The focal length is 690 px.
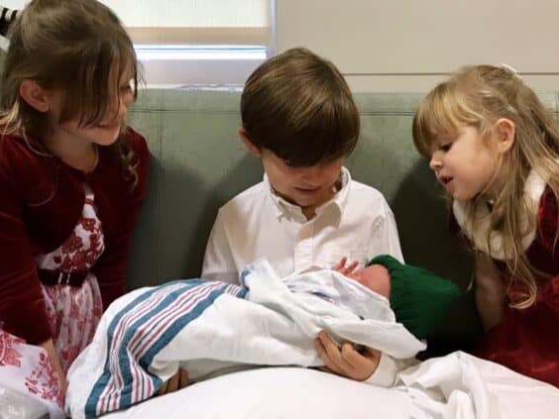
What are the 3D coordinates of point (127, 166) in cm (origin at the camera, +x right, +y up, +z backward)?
(-28, 8, -127)

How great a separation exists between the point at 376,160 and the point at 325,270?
0.33m

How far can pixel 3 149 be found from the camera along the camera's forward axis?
112cm

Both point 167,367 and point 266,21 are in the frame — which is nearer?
point 167,367

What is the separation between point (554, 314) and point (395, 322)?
0.31m

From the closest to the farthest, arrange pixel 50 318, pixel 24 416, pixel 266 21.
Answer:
pixel 24 416, pixel 50 318, pixel 266 21

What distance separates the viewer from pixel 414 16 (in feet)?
5.09

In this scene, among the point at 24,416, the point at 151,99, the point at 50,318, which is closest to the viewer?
the point at 24,416

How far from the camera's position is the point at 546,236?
1138 millimetres

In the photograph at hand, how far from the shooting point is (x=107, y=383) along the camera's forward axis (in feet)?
3.32

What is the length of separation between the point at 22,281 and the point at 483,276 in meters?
0.83

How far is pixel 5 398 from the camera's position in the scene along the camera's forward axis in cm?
99

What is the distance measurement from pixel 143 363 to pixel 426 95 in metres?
0.72

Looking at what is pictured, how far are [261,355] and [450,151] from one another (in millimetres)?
476

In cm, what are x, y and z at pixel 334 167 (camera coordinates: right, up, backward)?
(9, 7, -117)

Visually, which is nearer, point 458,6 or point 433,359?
point 433,359

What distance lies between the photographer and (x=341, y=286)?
110 centimetres

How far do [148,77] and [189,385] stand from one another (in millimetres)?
1027

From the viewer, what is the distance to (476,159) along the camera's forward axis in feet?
3.85

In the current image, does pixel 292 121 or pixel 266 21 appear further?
pixel 266 21

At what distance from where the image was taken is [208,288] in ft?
3.62

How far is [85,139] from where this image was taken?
1.19 m

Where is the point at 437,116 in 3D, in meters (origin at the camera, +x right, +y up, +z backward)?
(0.28, 0.16, -1.21)
